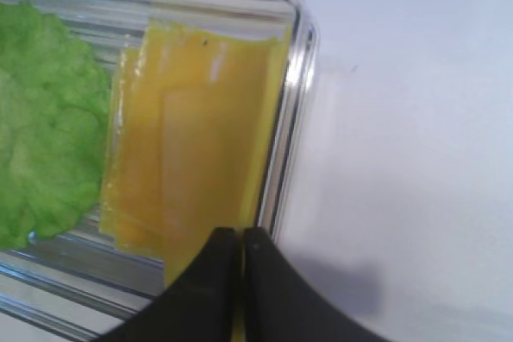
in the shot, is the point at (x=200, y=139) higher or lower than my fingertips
In the shot, the point at (x=200, y=139) appears higher than the fingertips.
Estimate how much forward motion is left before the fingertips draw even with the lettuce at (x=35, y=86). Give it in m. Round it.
Looks like 0.10 m.
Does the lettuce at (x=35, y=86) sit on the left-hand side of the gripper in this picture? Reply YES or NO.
YES
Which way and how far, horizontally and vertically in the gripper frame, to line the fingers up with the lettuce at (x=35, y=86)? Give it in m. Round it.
It's 0.10 m left and 0.03 m up.
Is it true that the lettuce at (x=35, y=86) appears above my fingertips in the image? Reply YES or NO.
YES.
